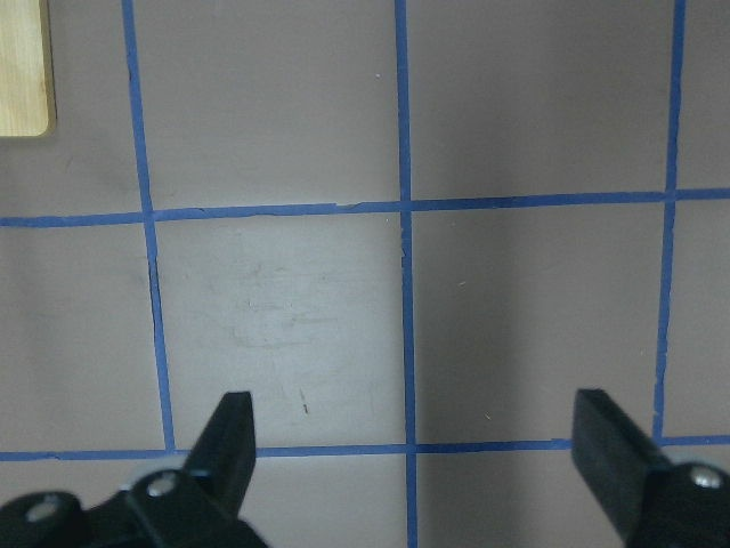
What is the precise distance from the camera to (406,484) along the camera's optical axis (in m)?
0.542

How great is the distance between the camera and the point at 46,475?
1.806ft

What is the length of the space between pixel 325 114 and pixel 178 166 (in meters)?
0.146

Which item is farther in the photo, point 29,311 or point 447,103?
point 29,311

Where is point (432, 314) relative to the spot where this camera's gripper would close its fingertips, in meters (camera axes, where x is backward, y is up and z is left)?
(-0.355, -0.002, -0.045)

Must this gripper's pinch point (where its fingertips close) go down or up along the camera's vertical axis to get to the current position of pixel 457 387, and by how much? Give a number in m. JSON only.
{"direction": "down", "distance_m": 0.075}

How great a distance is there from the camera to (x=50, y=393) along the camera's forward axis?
0.536 meters

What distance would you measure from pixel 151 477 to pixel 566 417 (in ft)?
1.632

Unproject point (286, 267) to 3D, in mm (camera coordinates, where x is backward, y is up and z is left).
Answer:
(-511, 4, 84)

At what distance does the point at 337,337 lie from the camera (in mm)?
521

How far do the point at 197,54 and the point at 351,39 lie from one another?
0.140m

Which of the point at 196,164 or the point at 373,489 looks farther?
the point at 373,489

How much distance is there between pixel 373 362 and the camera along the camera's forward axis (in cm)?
52.3

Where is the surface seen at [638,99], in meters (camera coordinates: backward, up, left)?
(-0.479, 0.155, -0.238)

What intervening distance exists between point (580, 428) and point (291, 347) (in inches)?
16.06

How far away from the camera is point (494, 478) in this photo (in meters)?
0.539

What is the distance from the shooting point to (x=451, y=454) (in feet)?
1.760

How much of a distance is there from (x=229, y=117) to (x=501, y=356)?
1.123 ft

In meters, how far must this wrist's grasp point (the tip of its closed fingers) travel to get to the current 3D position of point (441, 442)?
0.402

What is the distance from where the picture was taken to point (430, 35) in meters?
0.475

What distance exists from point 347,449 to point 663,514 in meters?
0.478

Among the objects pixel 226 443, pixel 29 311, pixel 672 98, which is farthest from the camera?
pixel 29 311

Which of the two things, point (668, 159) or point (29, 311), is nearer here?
point (668, 159)

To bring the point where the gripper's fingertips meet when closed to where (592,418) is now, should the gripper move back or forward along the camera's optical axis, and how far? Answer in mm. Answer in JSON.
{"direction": "back", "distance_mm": 28}

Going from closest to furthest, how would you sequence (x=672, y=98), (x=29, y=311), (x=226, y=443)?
(x=226, y=443)
(x=672, y=98)
(x=29, y=311)

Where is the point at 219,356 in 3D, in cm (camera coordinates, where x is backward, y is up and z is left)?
(-52.7, -8.3, 15.3)

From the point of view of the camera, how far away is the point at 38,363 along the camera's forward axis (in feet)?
1.744
